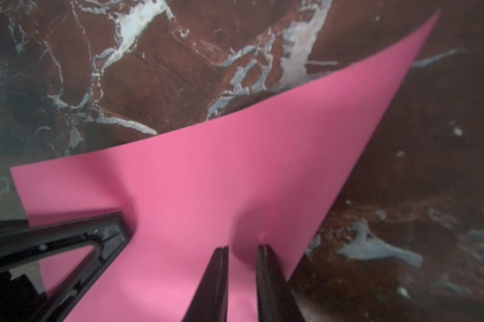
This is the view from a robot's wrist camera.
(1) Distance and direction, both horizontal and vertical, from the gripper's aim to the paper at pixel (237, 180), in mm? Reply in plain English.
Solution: Slide 3 mm left and 27 mm up.
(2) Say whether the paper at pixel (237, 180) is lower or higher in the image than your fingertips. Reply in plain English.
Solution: The paper at pixel (237, 180) is higher in the image.
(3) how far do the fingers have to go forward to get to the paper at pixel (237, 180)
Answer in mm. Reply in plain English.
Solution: Estimated 16 mm.
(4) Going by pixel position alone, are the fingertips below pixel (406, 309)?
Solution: No.
